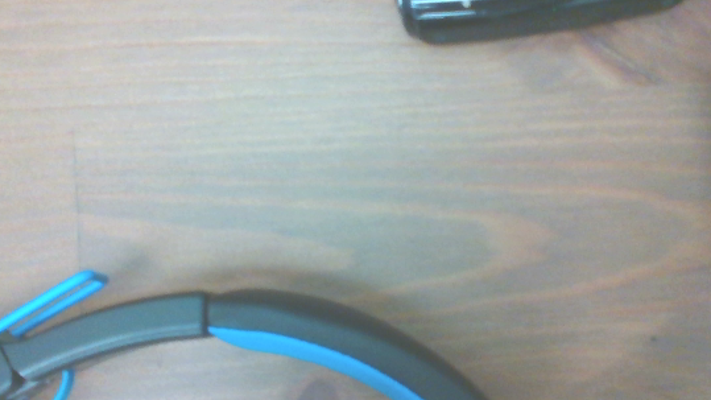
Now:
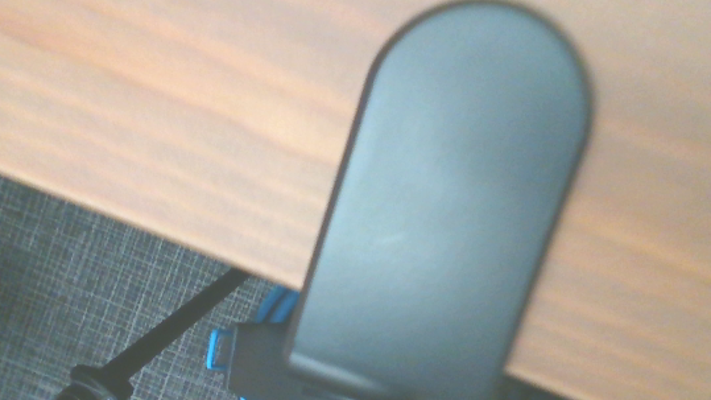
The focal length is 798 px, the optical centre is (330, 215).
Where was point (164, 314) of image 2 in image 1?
out of view
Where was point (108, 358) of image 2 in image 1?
out of view
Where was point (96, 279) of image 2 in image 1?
out of view
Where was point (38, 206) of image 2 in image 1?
out of view
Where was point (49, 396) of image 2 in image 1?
out of view
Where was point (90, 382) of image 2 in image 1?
out of view
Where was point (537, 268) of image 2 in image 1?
out of view
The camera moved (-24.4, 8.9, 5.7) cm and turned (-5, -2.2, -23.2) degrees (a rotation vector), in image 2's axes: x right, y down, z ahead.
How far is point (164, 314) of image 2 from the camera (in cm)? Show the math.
Match in image 1: out of view, so can't triangulate
Depth ~ 91.4 cm
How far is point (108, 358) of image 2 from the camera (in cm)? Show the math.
Match in image 1: out of view, so can't triangulate
Depth ~ 92.8 cm
